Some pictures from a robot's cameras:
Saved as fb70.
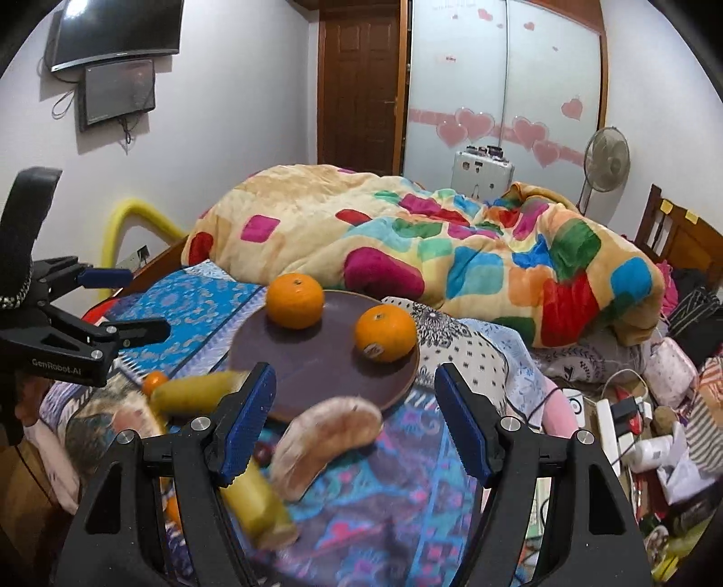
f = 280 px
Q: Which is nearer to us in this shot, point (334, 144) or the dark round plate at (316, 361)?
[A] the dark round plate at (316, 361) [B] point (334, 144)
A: [A]
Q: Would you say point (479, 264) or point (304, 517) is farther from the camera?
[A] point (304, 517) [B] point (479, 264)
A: [B]
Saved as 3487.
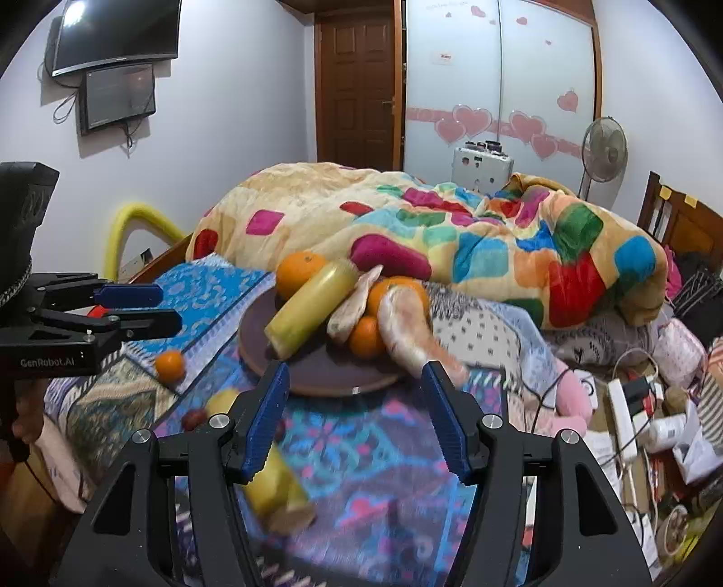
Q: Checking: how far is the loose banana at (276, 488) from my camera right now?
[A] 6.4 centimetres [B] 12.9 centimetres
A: [B]
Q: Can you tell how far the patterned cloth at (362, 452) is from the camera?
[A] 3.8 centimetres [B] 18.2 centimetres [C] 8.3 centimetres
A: [B]
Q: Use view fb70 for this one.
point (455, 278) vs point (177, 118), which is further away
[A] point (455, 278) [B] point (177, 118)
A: [B]
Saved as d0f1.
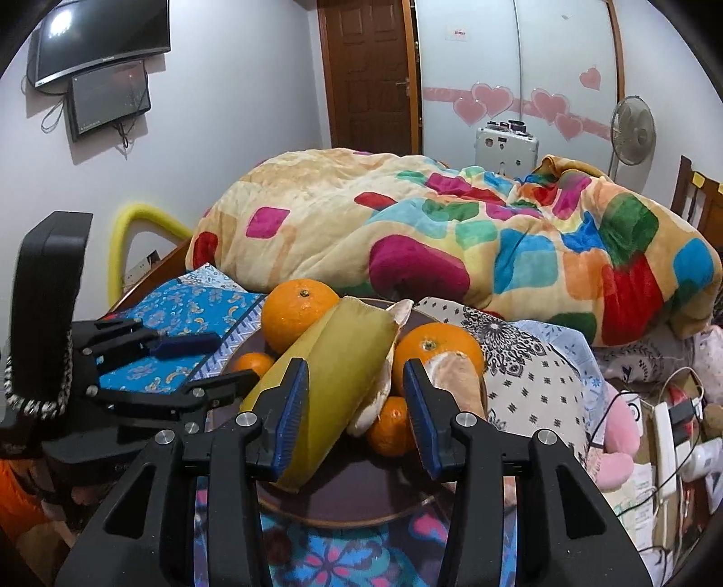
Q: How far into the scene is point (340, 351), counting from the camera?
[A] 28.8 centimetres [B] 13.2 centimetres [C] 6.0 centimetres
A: [B]
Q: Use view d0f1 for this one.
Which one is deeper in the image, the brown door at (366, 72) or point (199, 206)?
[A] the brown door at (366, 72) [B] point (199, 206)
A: [A]
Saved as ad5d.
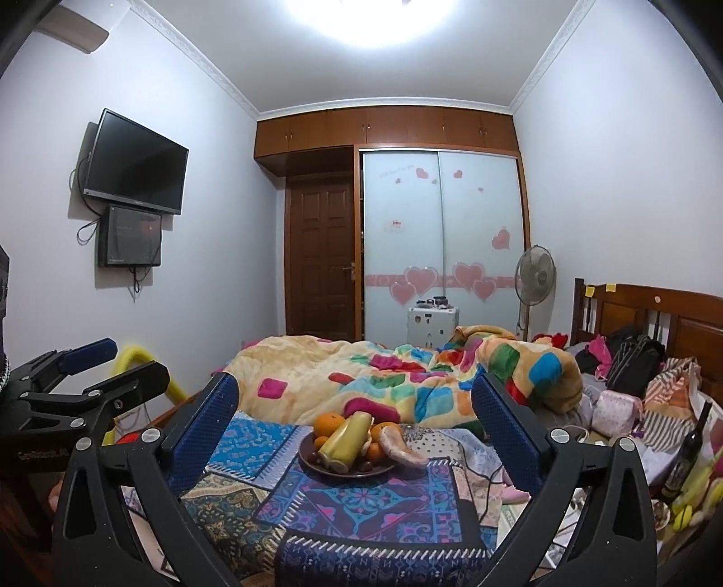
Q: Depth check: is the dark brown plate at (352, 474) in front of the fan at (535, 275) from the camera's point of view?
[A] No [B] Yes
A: [B]
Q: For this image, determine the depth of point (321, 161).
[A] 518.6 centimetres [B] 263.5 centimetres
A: [B]
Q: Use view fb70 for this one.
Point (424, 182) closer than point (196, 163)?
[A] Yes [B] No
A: [B]
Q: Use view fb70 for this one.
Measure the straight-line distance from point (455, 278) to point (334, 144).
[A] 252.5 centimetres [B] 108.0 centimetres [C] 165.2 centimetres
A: [A]
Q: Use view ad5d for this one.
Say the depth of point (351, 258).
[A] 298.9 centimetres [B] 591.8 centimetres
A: [A]
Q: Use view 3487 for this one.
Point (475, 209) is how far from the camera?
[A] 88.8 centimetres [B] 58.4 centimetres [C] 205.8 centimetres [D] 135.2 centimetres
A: [A]
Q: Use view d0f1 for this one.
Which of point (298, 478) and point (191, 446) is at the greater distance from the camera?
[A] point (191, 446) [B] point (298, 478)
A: [B]
